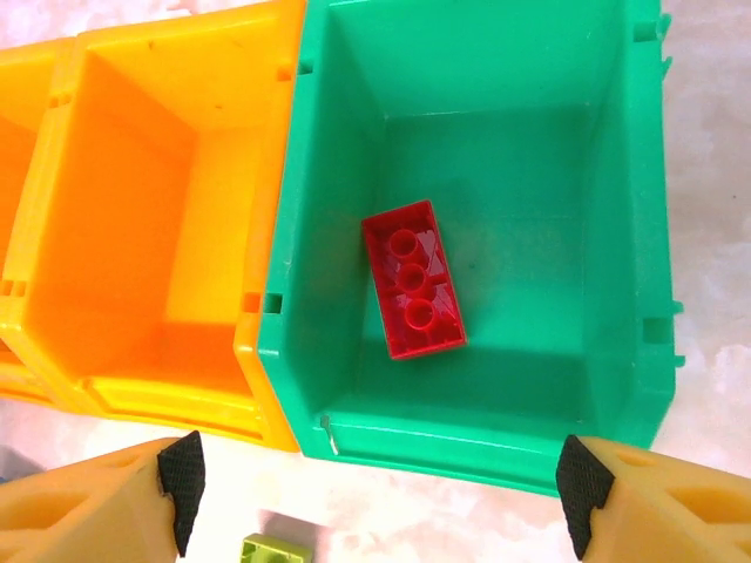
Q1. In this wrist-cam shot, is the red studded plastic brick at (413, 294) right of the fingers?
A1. Yes.

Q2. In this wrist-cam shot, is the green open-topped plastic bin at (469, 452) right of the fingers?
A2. Yes.

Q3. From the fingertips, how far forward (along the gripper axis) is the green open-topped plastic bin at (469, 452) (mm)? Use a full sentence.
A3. In the pointing direction, the distance still to close between the jaws and the green open-topped plastic bin at (469, 452) is 54 mm.

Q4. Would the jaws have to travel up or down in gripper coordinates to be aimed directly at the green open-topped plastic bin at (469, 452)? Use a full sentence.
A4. To aim directly at the green open-topped plastic bin at (469, 452), the end effector must shift, in its own frame, down.

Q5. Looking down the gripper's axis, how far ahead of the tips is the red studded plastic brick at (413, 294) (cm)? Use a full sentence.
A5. Looking down the gripper's axis, the fingertips are behind the red studded plastic brick at (413, 294) by 11 cm.

